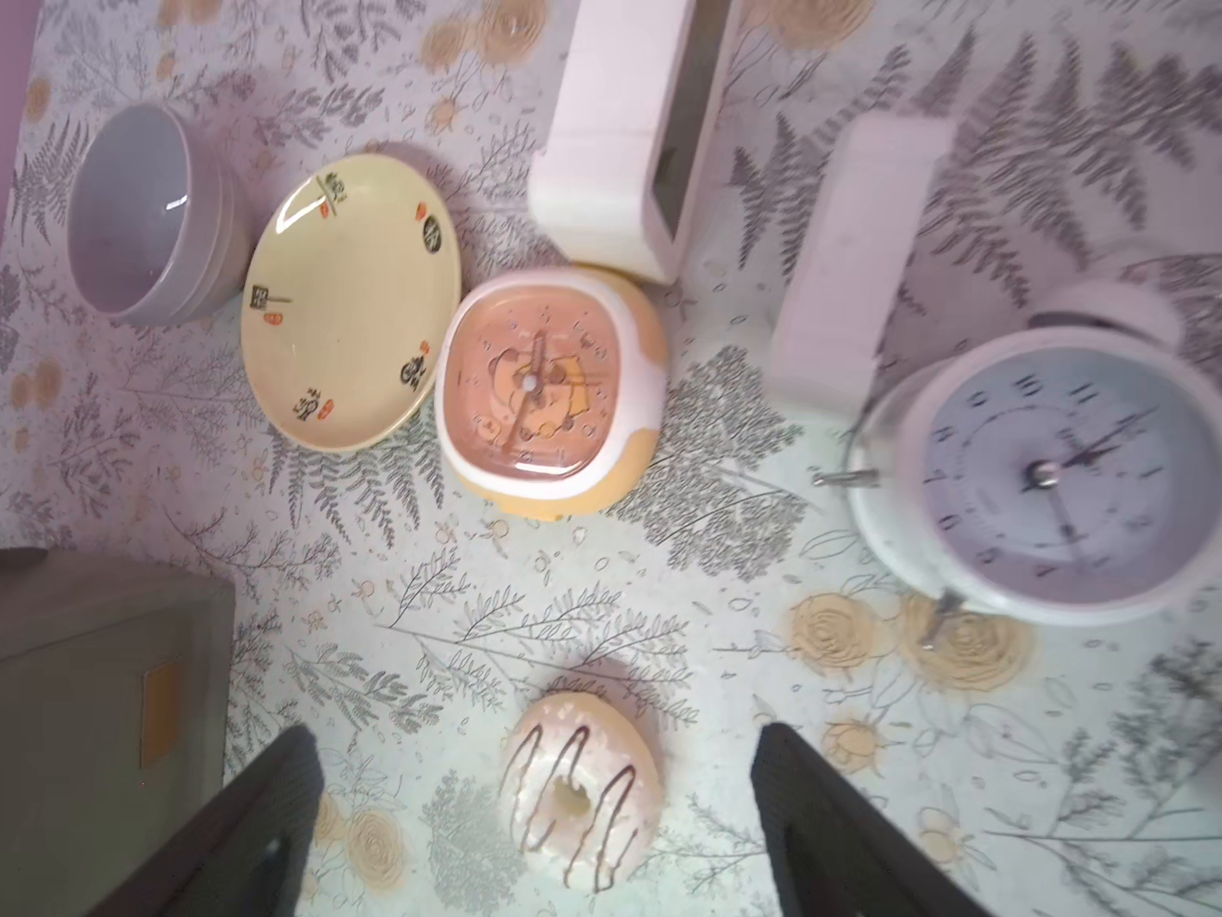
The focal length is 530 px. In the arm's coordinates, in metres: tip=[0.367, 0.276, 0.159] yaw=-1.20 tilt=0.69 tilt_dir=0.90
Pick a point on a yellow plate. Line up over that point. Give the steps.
Yellow plate: at (351, 302)
Spot straight below the gripper: (667, 628)
Gap right in the image: about -0.174 m
Gap up in the image: about 0.159 m
Image right, in the arm's axes = (cos(yaw), sin(yaw)) = (cos(-1.20), sin(-1.20)) = (0.362, -0.932)
Image up, in the arm's axes = (-sin(yaw), cos(yaw)) = (0.932, 0.362)
Move = gap right * image right + gap up * image up = -0.174 * (0.362, -0.932) + 0.159 * (0.932, 0.362) = (0.085, 0.220) m
New position = tip + move = (0.367, 0.276) + (0.085, 0.220) = (0.452, 0.496) m
Distance to move = sqrt(0.085^2 + 0.220^2) = 0.236 m
Lined up to begin with (within 0.02 m)? 0.236 >= 0.02, so no
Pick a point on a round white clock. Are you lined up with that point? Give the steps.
Round white clock: at (1037, 472)
Spot straight below the gripper: (667, 628)
Gap right in the image: about 0.109 m
Gap up in the image: about 0.055 m
Image right, in the arm's axes = (cos(yaw), sin(yaw)) = (cos(-1.20), sin(-1.20)) = (0.362, -0.932)
Image up, in the arm's axes = (-sin(yaw), cos(yaw)) = (0.932, 0.362)
Move = gap right * image right + gap up * image up = 0.109 * (0.362, -0.932) + 0.055 * (0.932, 0.362) = (0.091, -0.082) m
New position = tip + move = (0.367, 0.276) + (0.091, -0.082) = (0.458, 0.194) m
Distance to move = sqrt(0.091^2 + (-0.082)^2) = 0.122 m
Lined up (within 0.02 m)? 0.122 >= 0.02, so no
